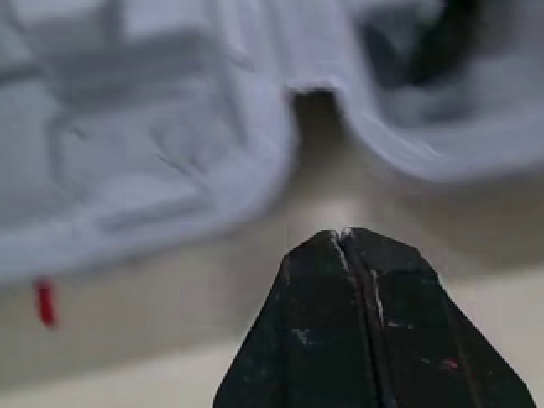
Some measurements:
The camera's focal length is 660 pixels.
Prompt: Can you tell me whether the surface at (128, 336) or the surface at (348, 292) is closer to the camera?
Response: surface at (348, 292)

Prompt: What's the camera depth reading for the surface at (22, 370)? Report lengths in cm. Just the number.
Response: 10.8

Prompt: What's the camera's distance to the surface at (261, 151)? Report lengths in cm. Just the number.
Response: 9.7

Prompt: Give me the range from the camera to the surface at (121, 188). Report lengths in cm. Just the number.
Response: 9.7

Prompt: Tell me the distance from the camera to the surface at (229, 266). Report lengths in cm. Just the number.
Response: 10.9

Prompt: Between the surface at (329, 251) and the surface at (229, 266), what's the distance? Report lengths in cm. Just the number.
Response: 2.5

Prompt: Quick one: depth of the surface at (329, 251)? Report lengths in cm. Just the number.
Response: 9.0

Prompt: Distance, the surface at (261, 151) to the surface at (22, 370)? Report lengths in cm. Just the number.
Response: 5.3

